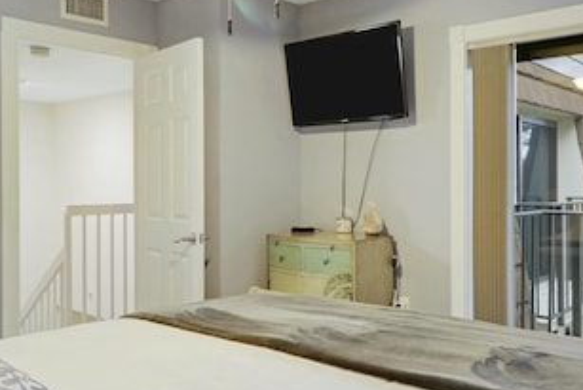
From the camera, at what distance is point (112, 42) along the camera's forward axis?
3799 mm

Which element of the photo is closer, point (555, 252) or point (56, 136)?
point (555, 252)

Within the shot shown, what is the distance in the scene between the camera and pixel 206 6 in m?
3.65

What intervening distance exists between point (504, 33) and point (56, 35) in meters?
2.44

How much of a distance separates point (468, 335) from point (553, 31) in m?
1.86

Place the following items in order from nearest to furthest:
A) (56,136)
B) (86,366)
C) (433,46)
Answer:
(86,366) → (433,46) → (56,136)

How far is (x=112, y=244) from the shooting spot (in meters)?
5.07

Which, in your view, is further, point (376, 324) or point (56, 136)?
point (56, 136)

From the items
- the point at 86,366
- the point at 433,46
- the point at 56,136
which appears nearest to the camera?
the point at 86,366

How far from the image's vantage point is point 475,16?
314cm

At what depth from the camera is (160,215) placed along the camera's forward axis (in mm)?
3708

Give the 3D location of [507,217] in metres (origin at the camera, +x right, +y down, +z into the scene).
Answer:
(1.23, 0.13, 3.34)

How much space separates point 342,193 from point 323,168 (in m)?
0.22

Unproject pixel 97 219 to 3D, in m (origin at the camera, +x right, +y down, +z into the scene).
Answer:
(-1.54, 0.20, 5.08)

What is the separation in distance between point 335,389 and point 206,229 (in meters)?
2.32

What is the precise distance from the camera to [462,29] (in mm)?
3166

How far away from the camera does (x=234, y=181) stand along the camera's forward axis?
3681mm

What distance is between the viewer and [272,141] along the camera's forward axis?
12.8 feet

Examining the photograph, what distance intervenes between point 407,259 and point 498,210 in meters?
0.59

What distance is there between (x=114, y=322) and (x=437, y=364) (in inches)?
44.0

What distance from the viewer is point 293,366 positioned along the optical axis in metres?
1.55

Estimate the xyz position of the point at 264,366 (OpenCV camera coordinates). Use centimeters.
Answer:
(-6, 43, 154)

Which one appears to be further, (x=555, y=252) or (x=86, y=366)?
(x=555, y=252)
